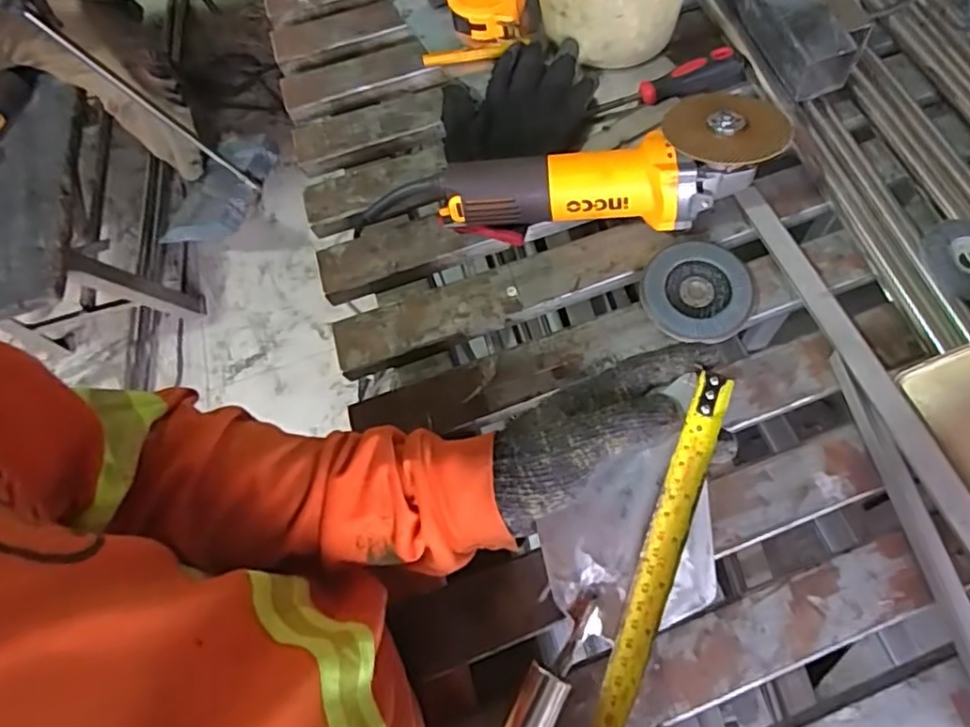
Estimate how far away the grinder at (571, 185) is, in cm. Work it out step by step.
Endpoints: (354, 234), (783, 113)
True size ≈ 38.4 cm
Size in pixels = √((783 − 354)² + (234 − 113)²) = 446 px
Focal length ≈ 610 px
Distance = focal length × true size ÷ size in pixels = 610 × 38.4 ÷ 446 = 52.5 cm
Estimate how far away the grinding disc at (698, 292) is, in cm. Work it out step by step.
Endpoints: (640, 293), (755, 293)
True size ≈ 9.8 cm
Size in pixels = 755 − 640 = 115 px
Distance = focal length × true size ÷ size in pixels = 610 × 9.8 ÷ 115 = 52.0 cm
